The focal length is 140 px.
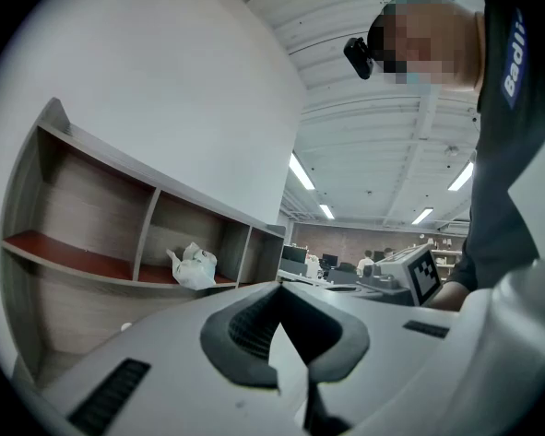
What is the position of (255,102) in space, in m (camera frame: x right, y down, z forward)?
(-0.096, -0.626, 0.628)

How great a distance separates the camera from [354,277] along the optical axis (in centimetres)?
208.1

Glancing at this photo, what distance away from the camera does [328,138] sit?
6.411 ft

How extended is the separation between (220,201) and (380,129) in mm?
2272

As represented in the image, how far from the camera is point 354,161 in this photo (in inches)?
89.57

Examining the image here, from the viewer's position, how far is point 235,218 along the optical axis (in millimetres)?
450

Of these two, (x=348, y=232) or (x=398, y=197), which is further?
(x=348, y=232)

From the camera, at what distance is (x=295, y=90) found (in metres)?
1.009

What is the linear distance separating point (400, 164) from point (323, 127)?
1614mm

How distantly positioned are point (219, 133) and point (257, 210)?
1.322 ft

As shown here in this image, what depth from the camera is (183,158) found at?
15.55 inches

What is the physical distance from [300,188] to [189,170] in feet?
12.095

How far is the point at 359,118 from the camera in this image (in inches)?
56.07

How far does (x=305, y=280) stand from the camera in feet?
7.923

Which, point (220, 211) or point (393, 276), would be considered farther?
point (220, 211)

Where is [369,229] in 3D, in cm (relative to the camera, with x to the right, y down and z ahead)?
(357.5, 41.6, 448.6)

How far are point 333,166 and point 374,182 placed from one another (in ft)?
3.649

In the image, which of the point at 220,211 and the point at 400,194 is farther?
the point at 400,194

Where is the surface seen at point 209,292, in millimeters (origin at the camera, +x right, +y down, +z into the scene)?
(-252, 298, 495)

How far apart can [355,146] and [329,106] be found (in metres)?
0.849

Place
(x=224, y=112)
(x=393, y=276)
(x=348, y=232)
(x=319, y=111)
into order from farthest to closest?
1. (x=348, y=232)
2. (x=319, y=111)
3. (x=224, y=112)
4. (x=393, y=276)

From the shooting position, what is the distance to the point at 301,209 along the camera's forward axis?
4.790 m

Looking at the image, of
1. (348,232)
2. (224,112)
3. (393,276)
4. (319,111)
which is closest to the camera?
(393,276)
